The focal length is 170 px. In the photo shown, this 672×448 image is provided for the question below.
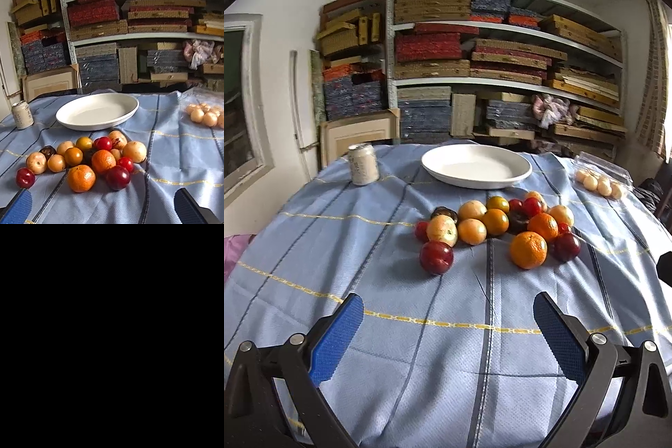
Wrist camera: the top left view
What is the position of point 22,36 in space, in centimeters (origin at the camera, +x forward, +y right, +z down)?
(169.9, -101.3, -93.6)

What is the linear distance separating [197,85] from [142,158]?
4.698 ft

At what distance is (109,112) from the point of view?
57.2 centimetres

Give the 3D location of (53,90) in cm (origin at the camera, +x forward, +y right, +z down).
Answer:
(168.1, -58.4, -23.1)

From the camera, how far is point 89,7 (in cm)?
132.8

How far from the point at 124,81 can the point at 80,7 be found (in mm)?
837

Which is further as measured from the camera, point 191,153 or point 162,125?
point 162,125

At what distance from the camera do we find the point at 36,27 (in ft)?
5.491

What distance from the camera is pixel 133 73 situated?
1648mm

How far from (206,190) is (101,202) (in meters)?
0.178

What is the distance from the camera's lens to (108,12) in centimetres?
133.0

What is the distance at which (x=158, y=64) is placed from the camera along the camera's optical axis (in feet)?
5.025

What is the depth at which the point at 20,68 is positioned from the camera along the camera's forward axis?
1.760m

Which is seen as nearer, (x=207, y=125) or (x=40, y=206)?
(x=40, y=206)

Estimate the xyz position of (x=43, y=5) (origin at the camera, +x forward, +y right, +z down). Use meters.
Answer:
(1.511, -0.702, -1.192)

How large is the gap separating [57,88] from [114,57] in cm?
62.5

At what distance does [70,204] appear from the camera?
246 mm

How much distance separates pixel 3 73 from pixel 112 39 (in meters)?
1.138

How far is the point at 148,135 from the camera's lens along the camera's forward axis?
41.6 centimetres

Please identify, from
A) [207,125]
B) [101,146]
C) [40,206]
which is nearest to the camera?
[40,206]

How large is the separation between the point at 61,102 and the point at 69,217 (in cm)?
60.9

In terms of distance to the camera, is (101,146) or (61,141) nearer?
(101,146)

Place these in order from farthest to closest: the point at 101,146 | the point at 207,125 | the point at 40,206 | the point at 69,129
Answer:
the point at 69,129, the point at 207,125, the point at 101,146, the point at 40,206
